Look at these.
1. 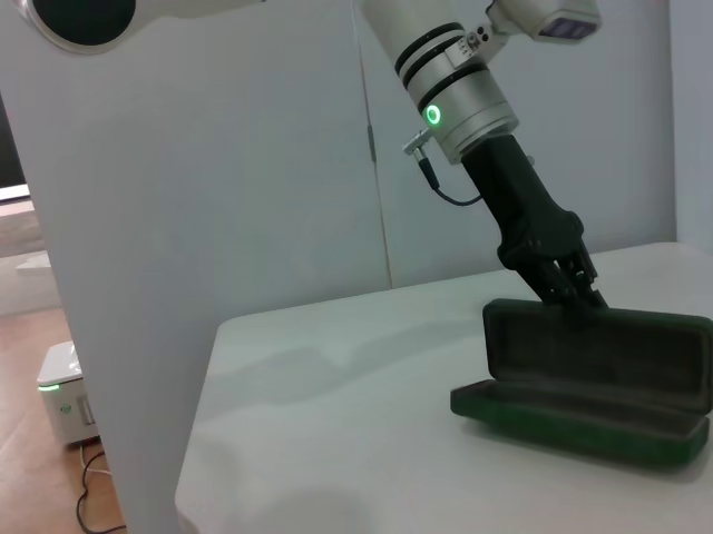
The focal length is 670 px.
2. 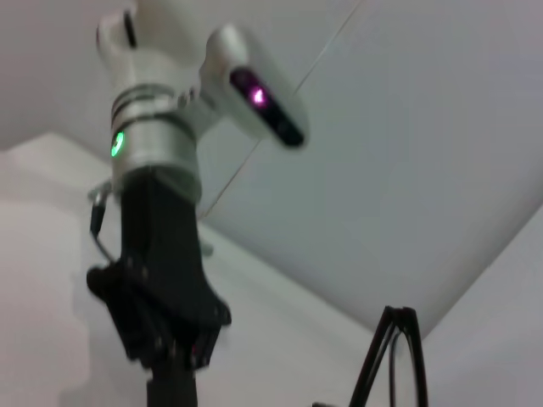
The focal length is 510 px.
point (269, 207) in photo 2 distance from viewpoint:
72.3cm
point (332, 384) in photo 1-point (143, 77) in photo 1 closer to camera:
point (332, 384) in photo 1
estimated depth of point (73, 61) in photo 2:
67.3cm
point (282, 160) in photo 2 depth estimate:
69.9cm
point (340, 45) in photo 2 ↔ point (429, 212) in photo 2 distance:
26.9cm
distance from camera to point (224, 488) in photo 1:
46.3cm
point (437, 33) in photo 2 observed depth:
65.3cm
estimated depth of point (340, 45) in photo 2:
64.7cm
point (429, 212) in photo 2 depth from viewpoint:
73.9cm
